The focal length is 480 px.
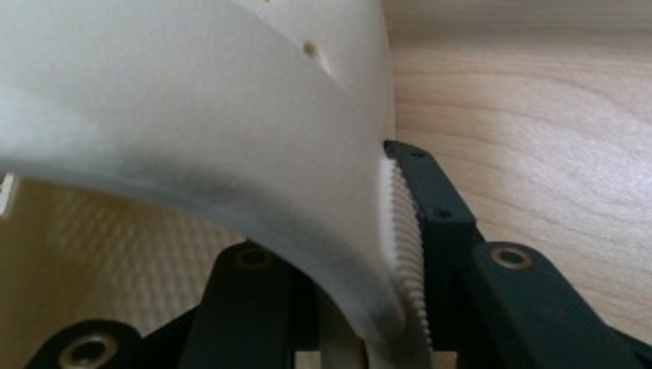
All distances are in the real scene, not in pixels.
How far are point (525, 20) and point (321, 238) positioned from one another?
140 millimetres

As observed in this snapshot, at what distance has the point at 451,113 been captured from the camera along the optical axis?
171 millimetres

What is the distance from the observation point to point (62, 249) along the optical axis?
0.127 m

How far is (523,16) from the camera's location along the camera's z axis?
0.544 ft

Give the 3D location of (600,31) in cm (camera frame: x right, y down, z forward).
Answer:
(8.7, -4.9, 15.0)

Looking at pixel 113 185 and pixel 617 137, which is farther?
pixel 617 137

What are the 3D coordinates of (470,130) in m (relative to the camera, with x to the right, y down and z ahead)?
(0.050, -0.019, 0.165)

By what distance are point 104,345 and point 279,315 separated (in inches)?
0.89

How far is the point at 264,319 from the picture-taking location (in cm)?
6.3

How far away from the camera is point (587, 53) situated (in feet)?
0.495

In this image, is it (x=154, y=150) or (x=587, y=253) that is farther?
(x=587, y=253)

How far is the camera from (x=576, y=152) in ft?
0.477

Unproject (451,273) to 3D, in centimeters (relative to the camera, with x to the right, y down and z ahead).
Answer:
(2.0, 1.4, 7.9)

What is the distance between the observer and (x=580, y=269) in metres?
0.137

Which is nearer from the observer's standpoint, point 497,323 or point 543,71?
point 497,323

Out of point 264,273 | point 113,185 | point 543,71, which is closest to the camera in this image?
point 113,185

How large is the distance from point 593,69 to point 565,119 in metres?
0.018

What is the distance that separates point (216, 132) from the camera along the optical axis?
0.056 metres

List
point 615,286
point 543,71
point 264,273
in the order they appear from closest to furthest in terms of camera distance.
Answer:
1. point 264,273
2. point 615,286
3. point 543,71

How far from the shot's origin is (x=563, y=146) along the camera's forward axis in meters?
0.148

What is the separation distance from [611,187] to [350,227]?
10.7cm

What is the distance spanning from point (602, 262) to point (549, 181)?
1.06 inches

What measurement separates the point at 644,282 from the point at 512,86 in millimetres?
70
